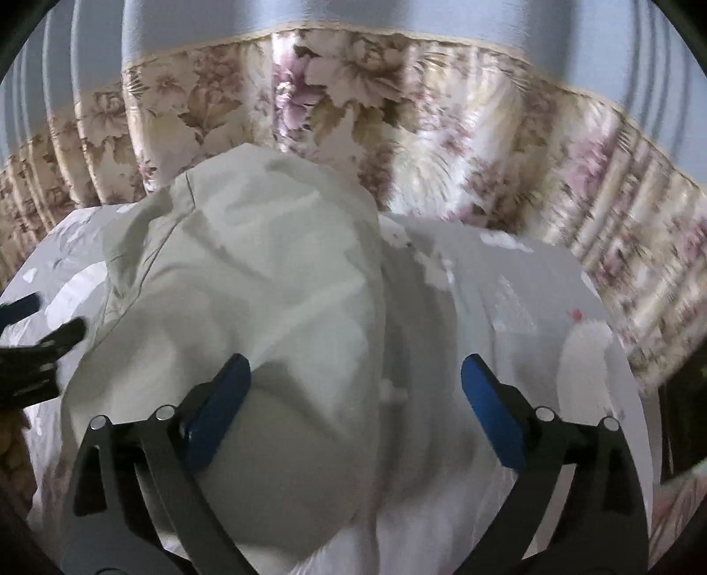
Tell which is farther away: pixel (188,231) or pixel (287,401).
pixel (188,231)
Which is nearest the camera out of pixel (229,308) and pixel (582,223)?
pixel (229,308)
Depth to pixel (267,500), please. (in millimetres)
68 millimetres
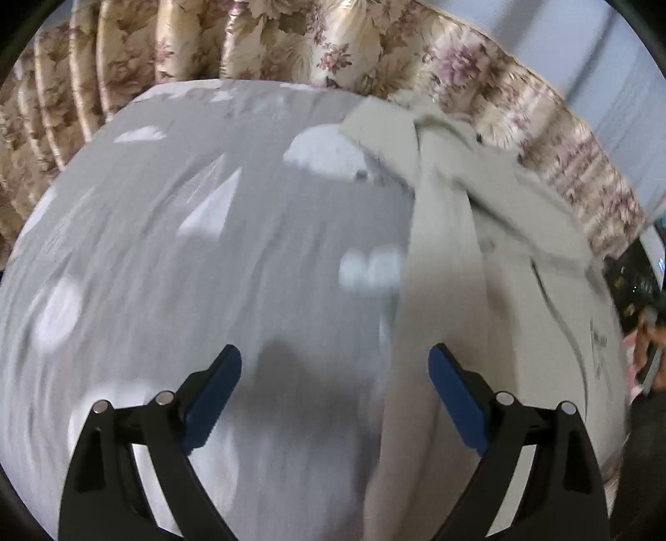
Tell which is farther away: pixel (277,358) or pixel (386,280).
pixel (386,280)
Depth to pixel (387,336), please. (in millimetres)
158 millimetres
